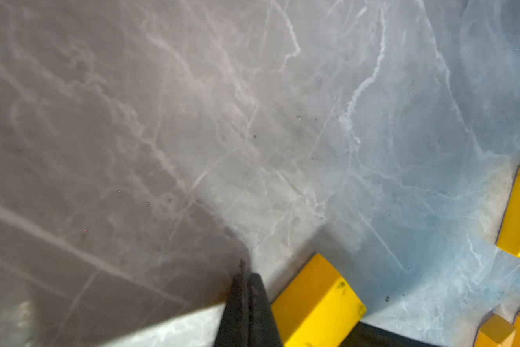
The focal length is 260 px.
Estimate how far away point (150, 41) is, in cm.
6.6
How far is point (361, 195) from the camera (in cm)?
11.5
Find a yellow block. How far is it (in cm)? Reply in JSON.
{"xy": [318, 308], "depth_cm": 9.7}
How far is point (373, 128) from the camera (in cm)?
10.9
